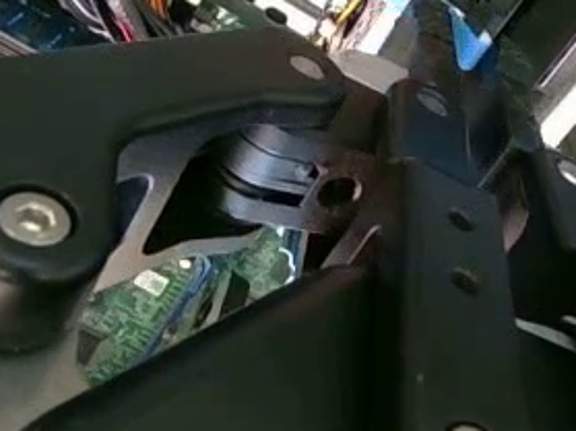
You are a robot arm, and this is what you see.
greater camera distance (the surface at (364, 118), the surface at (9, 380)) = the surface at (364, 118)
the surface at (517, 423) camera range = 7.0 centimetres
distance camera to the surface at (473, 293) = 8.3 centimetres
depth offset the surface at (572, 5) relative to the surface at (354, 353) = 6.6 centimetres
